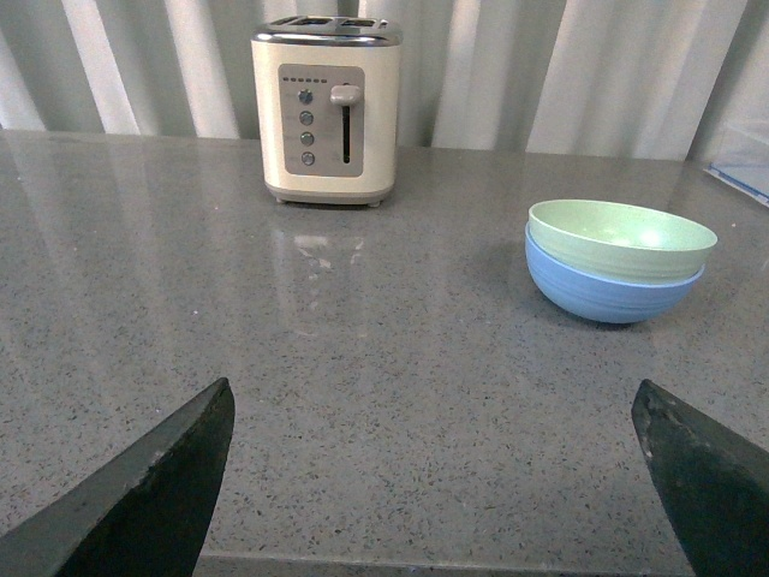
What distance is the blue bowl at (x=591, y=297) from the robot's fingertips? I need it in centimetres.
about 28.3 centimeters
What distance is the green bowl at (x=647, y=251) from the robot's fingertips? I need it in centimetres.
about 27.4 centimeters
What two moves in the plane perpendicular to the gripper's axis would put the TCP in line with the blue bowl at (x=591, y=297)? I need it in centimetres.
14.2 centimeters to the right, 10.5 centimeters down
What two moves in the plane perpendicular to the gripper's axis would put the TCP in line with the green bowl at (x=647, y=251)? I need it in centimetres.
16.5 centimeters to the right, 6.3 centimeters down
